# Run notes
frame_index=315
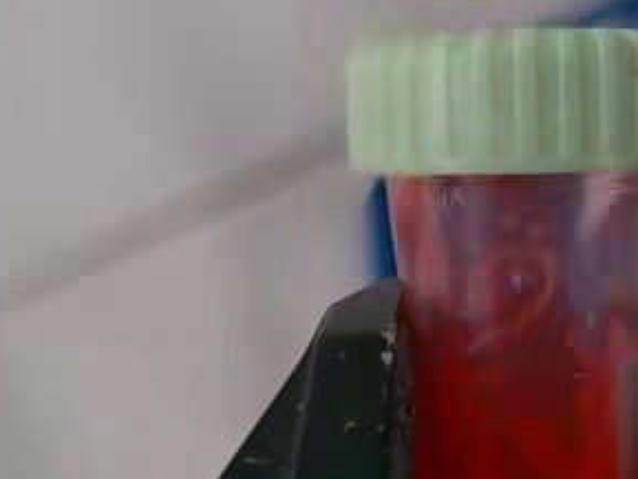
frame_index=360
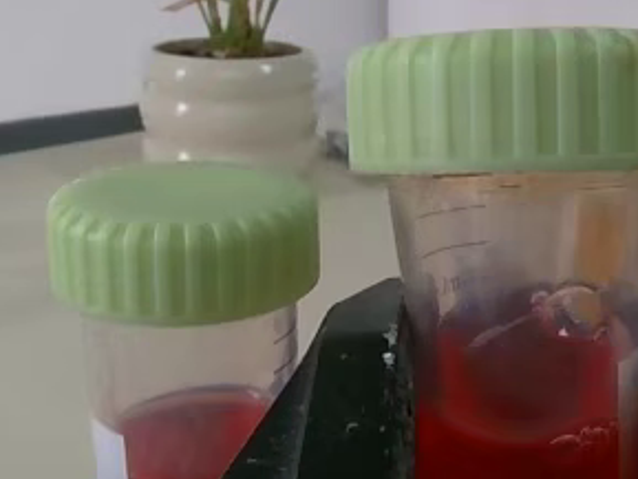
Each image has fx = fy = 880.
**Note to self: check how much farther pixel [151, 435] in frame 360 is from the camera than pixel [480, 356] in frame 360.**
4.2cm.

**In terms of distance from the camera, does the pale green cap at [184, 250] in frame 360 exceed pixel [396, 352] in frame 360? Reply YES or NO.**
YES.

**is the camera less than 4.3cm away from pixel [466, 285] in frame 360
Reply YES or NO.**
NO.

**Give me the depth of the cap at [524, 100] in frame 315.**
7.5cm.

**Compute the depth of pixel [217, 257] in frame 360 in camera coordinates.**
10.8cm.

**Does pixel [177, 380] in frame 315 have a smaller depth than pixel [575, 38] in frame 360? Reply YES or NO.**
NO.

